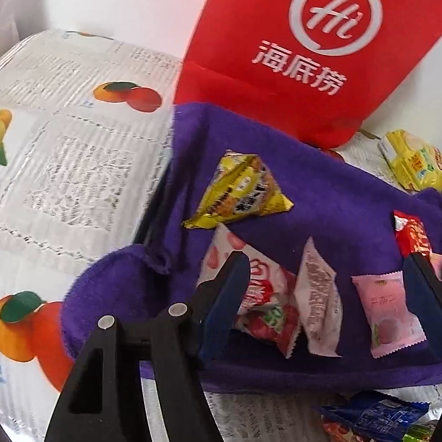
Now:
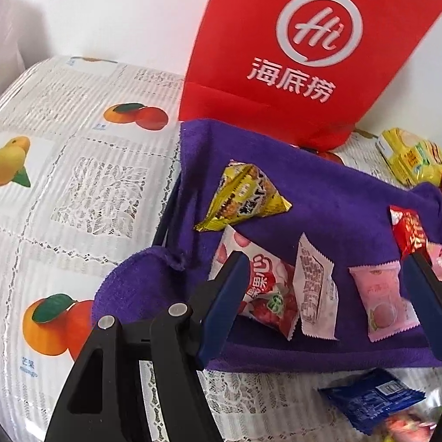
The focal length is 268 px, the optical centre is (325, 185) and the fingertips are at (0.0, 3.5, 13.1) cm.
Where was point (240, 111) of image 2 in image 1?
[241, 97]
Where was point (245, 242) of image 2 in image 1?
[239, 243]
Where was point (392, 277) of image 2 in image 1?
[398, 288]
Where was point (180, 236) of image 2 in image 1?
[166, 233]
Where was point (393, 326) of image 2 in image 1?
[397, 341]
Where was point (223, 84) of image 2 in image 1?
[225, 67]
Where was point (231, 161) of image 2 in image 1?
[228, 151]
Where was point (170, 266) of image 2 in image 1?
[152, 269]
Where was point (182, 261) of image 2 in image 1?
[166, 263]
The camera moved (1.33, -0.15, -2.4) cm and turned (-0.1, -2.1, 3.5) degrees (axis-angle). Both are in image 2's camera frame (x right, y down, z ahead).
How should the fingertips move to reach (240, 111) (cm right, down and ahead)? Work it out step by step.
Match in image 1: (241, 97)
Lens distortion: too large to triangulate
Depth by eye ≈ 28.3 cm
Right of the camera ≈ -9.6 cm
Down from the camera ≈ -8.4 cm
From the fingertips = (right, down, depth) - fingertips = (-9.6, -8.4, 28.3) - (0.0, 3.5, 13.1) = (-9.6, -11.9, 15.2) cm
Between the fingers? no
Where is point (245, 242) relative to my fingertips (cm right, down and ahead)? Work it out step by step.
Match in image 1: (239, 243)
Lens distortion: small
Corrected for the turn = (239, 243) rotated by (0.1, 2.1, -3.5) degrees = (253, 247)
Shift in x = 253 - 245 = 8 px, too small to triangulate
Depth by eye ≈ 18.9 cm
Right of the camera ≈ -6.0 cm
Down from the camera ≈ 4.2 cm
From the fingertips = (right, down, depth) - fingertips = (-6.0, 4.2, 18.9) - (0.0, 3.5, 13.1) = (-6.0, 0.7, 5.8) cm
Between the fingers? no
